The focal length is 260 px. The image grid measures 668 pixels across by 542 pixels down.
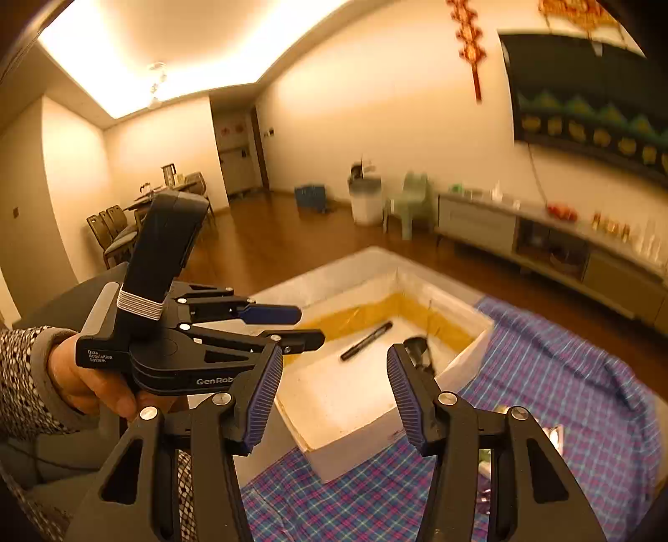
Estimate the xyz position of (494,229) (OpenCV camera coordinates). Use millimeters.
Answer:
(998, -331, 1334)

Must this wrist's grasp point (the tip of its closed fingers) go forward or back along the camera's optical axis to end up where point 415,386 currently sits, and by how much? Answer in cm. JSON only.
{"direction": "back", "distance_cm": 4.3}

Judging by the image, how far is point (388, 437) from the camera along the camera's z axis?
27.6cm

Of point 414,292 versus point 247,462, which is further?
point 414,292

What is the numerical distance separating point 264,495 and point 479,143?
208.9 cm

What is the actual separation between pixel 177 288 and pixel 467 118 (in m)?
2.045

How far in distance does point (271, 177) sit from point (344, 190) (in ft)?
8.369

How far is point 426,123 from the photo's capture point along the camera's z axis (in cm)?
171.5

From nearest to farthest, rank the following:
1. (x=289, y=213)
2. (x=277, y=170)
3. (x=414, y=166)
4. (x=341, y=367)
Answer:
(x=341, y=367) → (x=414, y=166) → (x=289, y=213) → (x=277, y=170)

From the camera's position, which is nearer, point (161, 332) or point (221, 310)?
point (161, 332)

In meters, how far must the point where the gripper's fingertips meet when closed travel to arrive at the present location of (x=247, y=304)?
0.103

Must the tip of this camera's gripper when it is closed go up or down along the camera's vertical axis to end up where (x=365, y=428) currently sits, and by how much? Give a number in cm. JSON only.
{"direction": "down", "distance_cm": 11.0}

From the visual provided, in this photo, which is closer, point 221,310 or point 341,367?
point 221,310

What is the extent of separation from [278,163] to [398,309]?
4.624 metres

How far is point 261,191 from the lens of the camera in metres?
5.219

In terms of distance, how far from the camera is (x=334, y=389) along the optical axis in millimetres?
406

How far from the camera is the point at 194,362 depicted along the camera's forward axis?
0.366 ft

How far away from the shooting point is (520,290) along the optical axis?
124.8cm

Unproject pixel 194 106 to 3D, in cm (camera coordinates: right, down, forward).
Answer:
(-229.4, -294.4, 305.5)

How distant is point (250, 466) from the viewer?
29.3 cm

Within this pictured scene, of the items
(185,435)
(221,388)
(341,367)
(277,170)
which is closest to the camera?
(185,435)

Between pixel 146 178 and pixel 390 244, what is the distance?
12.727 feet

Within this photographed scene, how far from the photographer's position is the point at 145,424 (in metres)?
0.057

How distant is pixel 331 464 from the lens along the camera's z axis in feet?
0.784

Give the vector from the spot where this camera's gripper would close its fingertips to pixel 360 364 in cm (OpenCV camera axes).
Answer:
(5.0, 10.9, 31.8)

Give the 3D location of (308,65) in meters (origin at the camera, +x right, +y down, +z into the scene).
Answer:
(-0.320, -2.925, 2.517)

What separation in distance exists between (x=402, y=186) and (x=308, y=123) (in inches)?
73.70
